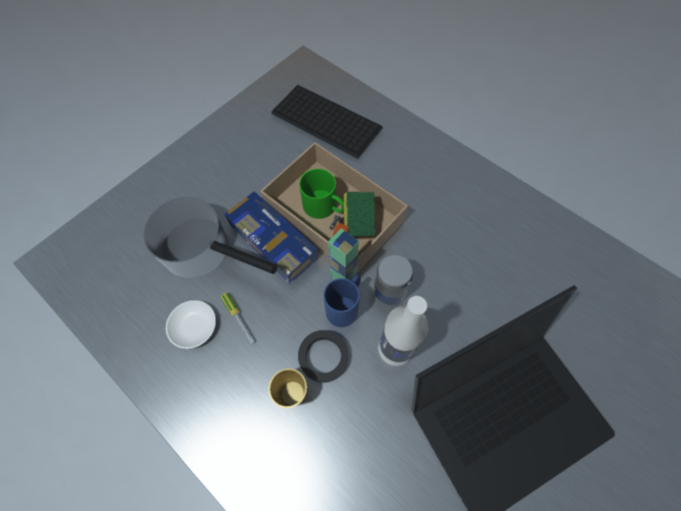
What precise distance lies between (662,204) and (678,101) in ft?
2.241

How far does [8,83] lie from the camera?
2.193 meters

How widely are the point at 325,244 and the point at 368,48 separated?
1756 mm

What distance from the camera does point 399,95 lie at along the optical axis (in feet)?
6.986

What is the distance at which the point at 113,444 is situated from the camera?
1.433 metres

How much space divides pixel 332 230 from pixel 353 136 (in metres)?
0.298

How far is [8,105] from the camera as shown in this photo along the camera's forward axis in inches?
83.75

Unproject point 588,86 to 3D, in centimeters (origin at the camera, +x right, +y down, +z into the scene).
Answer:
(130.3, -88.7, 214.5)

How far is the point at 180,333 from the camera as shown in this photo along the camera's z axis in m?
0.918

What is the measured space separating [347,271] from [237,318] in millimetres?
275

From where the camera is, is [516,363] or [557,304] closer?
[557,304]

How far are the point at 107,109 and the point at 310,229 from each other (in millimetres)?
1761

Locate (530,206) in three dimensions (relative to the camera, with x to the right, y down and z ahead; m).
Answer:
(0.493, -0.127, 1.058)

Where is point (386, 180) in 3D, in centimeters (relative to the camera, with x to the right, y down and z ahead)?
(12.2, -20.3, 109.8)

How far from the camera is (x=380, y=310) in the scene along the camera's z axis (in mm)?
943

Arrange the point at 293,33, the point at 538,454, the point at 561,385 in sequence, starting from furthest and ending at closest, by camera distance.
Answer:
the point at 293,33 → the point at 561,385 → the point at 538,454

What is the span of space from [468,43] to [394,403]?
2169 mm

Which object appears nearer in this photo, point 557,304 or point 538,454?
point 557,304

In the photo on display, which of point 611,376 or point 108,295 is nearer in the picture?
point 611,376

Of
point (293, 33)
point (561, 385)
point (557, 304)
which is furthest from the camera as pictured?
point (293, 33)

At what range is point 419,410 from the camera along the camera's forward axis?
2.744ft

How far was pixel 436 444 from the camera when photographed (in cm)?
81.1

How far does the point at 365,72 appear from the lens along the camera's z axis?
2204 millimetres
